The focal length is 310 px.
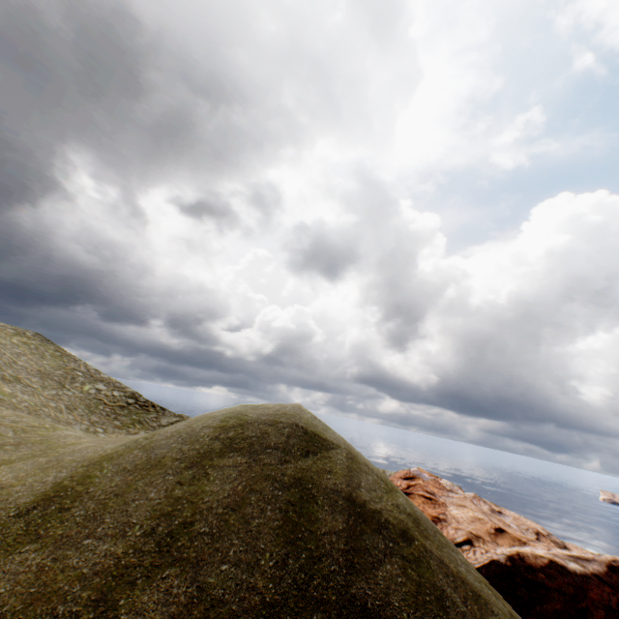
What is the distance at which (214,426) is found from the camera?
10820 mm

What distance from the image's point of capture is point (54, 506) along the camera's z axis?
24.2ft

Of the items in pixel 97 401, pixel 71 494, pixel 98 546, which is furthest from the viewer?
pixel 97 401

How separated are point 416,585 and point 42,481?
9.83 meters

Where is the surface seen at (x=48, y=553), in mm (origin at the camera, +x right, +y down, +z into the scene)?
(-5293, 4959, 6285)

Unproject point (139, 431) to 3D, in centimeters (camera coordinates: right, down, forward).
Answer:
(-1636, 1179, 2983)

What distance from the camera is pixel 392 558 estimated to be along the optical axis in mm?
7469

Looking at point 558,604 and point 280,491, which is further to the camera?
point 558,604

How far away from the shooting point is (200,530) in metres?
7.02

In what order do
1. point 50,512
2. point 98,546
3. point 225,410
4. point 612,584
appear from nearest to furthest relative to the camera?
point 98,546 < point 50,512 < point 225,410 < point 612,584

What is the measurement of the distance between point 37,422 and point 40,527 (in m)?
9.95

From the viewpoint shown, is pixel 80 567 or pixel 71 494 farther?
pixel 71 494

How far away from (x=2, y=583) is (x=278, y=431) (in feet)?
22.1

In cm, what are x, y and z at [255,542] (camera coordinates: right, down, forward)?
(-120, 520, 692)

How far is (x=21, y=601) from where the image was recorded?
544 cm

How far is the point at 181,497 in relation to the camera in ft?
25.6

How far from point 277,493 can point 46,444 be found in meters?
9.98

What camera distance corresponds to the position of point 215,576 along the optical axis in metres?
6.16

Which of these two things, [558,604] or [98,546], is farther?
[558,604]

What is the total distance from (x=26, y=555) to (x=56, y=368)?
32.5m

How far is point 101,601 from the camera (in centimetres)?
559

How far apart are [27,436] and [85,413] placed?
18.0 meters

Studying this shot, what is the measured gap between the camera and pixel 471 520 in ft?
55.8
